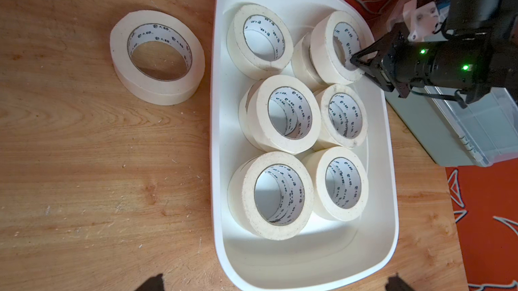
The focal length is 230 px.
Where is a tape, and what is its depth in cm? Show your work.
Position in the image: (145, 26)
Endpoints: (137, 96), (174, 17)
Size in the image = sqrt((174 - 137)**2 + (96 - 17)**2) = 87 px
Actual size ~ 12.0 cm
Depth = focal length * actual size / size in the image = 230 * 12.0 / 87 = 31.7 cm
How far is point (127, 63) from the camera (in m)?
0.29
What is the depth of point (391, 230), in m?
0.39
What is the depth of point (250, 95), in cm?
35.0
